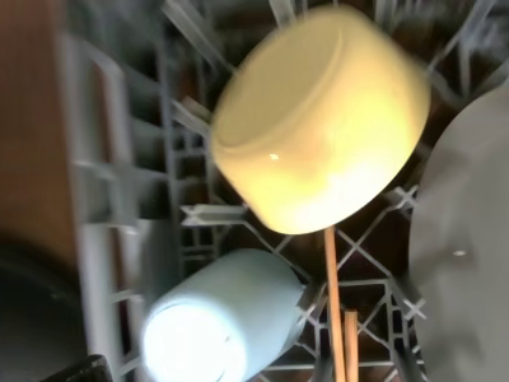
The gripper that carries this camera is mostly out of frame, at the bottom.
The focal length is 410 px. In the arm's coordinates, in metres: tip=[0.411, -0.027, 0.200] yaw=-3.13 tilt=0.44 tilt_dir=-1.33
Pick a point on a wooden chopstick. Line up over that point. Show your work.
Wooden chopstick: pixel (334, 310)
Where the gripper would land: (336, 283)
Error right in the image: about -0.001 m
Error up in the image: about -0.017 m
Image right, in the arm's axes = (cos(yaw), sin(yaw)) = (cos(-3.13), sin(-3.13)) = (-1.000, -0.012)
Image up, in the arm's axes = (-sin(yaw), cos(yaw)) = (0.012, -1.000)
Move = error right * image right + error up * image up = -0.001 * (-1.000, -0.012) + (-0.017) * (0.012, -1.000) = (0.001, 0.017) m
Goal = tip + move = (0.411, -0.027) + (0.001, 0.017) = (0.412, -0.010) m
Distance to move = sqrt(0.001^2 + 0.017^2) = 0.017 m
Lined up before moving (within 0.02 m)? 0.017 < 0.02, so yes
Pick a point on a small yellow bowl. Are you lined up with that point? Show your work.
Small yellow bowl: pixel (323, 107)
Where the gripper would land: (336, 283)
Error right in the image: about -0.002 m
Error up in the image: about 0.087 m
Image right, in the arm's axes = (cos(yaw), sin(yaw)) = (cos(-3.13), sin(-3.13)) = (-1.000, -0.012)
Image up, in the arm's axes = (-sin(yaw), cos(yaw)) = (0.012, -1.000)
Move = error right * image right + error up * image up = -0.002 * (-1.000, -0.012) + 0.087 * (0.012, -1.000) = (0.003, -0.087) m
Goal = tip + move = (0.411, -0.027) + (0.003, -0.087) = (0.414, -0.114) m
Distance to move = sqrt(0.003^2 + (-0.087)^2) = 0.087 m
Lined up (within 0.02 m)? 0.087 >= 0.02, so no
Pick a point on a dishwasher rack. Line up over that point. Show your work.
Dishwasher rack: pixel (150, 51)
Where the gripper would land: (336, 283)
Error right in the image: about -0.130 m
Error up in the image: about 0.158 m
Image right, in the arm's axes = (cos(yaw), sin(yaw)) = (cos(-3.13), sin(-3.13)) = (-1.000, -0.012)
Image up, in the arm's axes = (-sin(yaw), cos(yaw)) = (0.012, -1.000)
Move = error right * image right + error up * image up = -0.130 * (-1.000, -0.012) + 0.158 * (0.012, -1.000) = (0.132, -0.156) m
Goal = tip + move = (0.411, -0.027) + (0.132, -0.156) = (0.543, -0.183) m
Distance to move = sqrt(0.132^2 + (-0.156)^2) = 0.204 m
Lined up before moving (within 0.02 m)? 0.204 >= 0.02, so no
